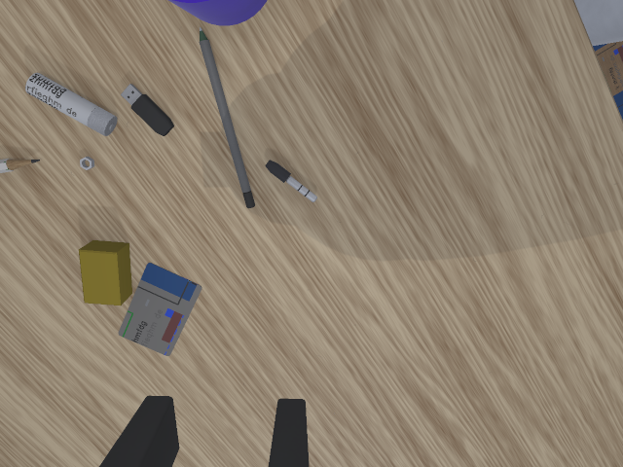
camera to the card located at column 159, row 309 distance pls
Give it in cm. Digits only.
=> 40.2
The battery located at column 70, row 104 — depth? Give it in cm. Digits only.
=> 32.8
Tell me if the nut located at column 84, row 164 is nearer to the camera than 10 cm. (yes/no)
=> no
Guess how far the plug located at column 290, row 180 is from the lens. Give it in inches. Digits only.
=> 13.9
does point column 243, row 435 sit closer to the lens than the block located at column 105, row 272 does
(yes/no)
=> no
